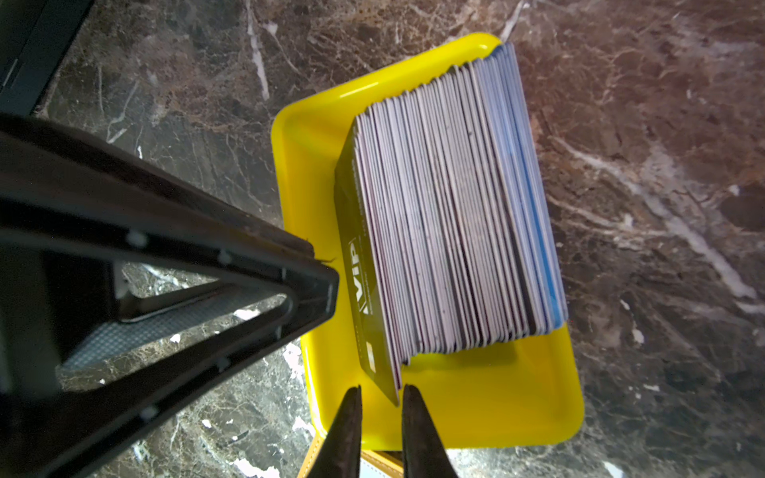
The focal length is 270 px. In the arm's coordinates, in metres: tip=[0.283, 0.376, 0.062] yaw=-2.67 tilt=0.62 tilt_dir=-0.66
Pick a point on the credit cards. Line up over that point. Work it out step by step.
Credit cards: at (447, 215)
Spot straight below the gripper: (382, 394)
Error right in the picture: about 0.026 m
Error up in the picture: about 0.060 m
Picture right, in the arm's axes = (cos(yaw), sin(yaw)) = (cos(-2.67), sin(-2.67)) = (-0.891, -0.454)
Picture up, in the arm's axes = (-sin(yaw), cos(yaw)) = (0.454, -0.891)
Move = error right * picture right + error up * picture up = 0.026 * (-0.891, -0.454) + 0.060 * (0.454, -0.891) = (0.004, -0.065) m
Target = tip + move = (0.283, 0.376) + (0.004, -0.065) = (0.287, 0.311) m
Length of the move = sqrt(0.004^2 + (-0.065)^2) = 0.065 m
Lined up before moving (within 0.02 m)? 0.065 >= 0.02, so no
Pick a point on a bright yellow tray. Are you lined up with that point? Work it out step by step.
Bright yellow tray: at (488, 397)
Spot straight below the gripper: (382, 394)
Error right in the picture: about 0.039 m
Error up in the picture: about -0.003 m
Picture right, in the arm's axes = (cos(yaw), sin(yaw)) = (cos(-2.67), sin(-2.67)) = (-0.891, -0.454)
Picture up, in the arm's axes = (-sin(yaw), cos(yaw)) = (0.454, -0.891)
Move = error right * picture right + error up * picture up = 0.039 * (-0.891, -0.454) + (-0.003) * (0.454, -0.891) = (-0.036, -0.015) m
Target = tip + move = (0.283, 0.376) + (-0.036, -0.015) = (0.247, 0.361) m
Length of the move = sqrt((-0.036)^2 + (-0.015)^2) = 0.039 m
Lined up (within 0.02 m)? 0.039 >= 0.02, so no
